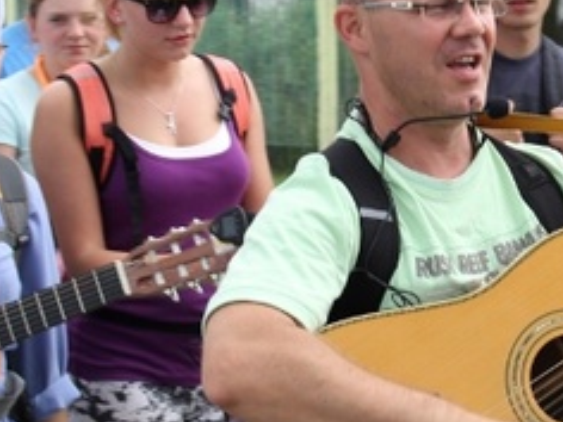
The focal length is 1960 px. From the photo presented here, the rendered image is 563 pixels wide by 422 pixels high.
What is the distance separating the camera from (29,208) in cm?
438

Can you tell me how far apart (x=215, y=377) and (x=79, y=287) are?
1.45 meters

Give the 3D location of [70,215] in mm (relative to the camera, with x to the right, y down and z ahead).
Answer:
(-533, 13, 5023)

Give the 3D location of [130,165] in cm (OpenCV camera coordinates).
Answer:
(-38, -11, 500)

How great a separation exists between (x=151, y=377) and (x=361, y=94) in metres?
1.86

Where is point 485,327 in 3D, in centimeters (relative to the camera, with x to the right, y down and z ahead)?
(31, 18, 297)

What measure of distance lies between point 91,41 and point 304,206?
12.2 ft

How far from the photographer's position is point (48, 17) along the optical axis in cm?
657

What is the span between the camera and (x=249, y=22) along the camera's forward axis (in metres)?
20.9

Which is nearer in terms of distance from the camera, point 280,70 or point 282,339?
point 282,339

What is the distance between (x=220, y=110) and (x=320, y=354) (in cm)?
255

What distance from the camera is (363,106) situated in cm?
314

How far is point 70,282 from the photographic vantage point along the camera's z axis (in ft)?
13.8

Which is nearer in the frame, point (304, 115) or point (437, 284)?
point (437, 284)

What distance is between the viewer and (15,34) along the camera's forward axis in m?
7.39

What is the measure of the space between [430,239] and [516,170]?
0.26 m

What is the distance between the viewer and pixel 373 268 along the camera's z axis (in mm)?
2970

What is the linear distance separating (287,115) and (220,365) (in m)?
17.7

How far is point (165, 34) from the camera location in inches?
198

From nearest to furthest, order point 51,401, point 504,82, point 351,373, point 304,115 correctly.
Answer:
point 351,373 < point 51,401 < point 504,82 < point 304,115

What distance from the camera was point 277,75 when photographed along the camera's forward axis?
2047 centimetres

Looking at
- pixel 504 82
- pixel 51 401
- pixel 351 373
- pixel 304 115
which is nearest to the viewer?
pixel 351 373
